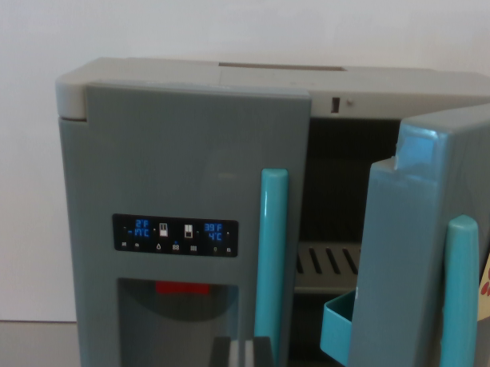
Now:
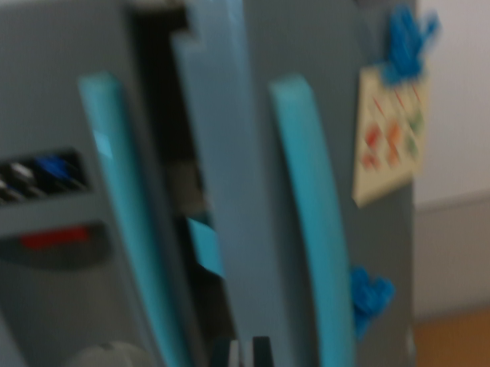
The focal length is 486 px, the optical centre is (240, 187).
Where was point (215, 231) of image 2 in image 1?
[351, 323]
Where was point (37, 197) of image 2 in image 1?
[190, 253]
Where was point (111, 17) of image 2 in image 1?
[302, 127]
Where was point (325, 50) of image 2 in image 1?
[484, 194]
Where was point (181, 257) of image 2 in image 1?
[291, 333]
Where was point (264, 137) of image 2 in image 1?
[433, 259]
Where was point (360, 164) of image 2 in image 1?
[481, 290]
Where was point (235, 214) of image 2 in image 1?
[379, 314]
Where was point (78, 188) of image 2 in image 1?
[228, 255]
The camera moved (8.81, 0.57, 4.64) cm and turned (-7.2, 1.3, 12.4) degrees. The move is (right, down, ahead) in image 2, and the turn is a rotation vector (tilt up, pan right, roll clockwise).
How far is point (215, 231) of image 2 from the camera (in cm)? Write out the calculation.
In image 1: (351, 323)
Lens distortion: small
Corrected for the turn = (351, 323) rotated by (7.2, -1.3, -12.4) degrees = (356, 234)
Shift in x = 356 - 215 = 141 px
Pixels from centre = 356 - 240 = 116 px
Depth = (focal length · move right - pixels from centre · move ahead) / shift = (486 · 8.81 - 116 · 4.64) / 141 = (4281.66 - 538.24) / 141 = 3743.42 / 141 = 26.5 cm
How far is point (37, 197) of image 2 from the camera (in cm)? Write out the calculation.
In image 1: (190, 253)
Lens distortion: small
Corrected for the turn = (190, 253) rotated by (7.2, -1.3, -12.4) degrees = (188, 202)
Shift in x = 188 - 37 = 151 px
Pixels from centre = 188 - 240 = -52 px
Depth = (focal length · move right - pixels from centre · move ahead) / shift = (486 · 8.81 - (-52) · 4.64) / 151 = (4281.66 - (-241.28)) / 151 = 4522.94 / 151 = 30.0 cm
